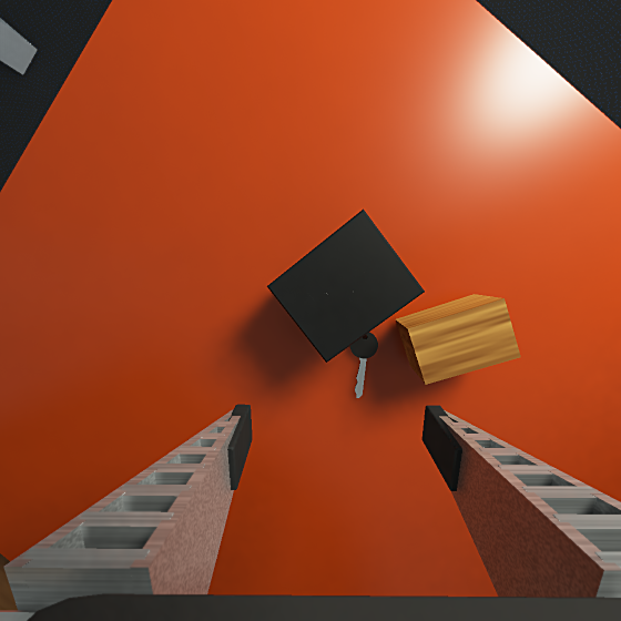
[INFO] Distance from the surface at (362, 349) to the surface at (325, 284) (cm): 7.3
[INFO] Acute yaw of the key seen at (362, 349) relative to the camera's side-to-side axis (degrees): 86
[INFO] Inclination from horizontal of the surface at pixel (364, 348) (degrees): 0
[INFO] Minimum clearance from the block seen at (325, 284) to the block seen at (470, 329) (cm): 1.5
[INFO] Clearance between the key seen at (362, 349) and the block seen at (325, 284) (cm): 0.5
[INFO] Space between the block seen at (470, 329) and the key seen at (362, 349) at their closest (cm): 1.8
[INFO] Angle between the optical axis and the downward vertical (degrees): 9
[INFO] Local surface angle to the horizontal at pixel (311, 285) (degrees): 0
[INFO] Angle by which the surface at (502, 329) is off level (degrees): 0
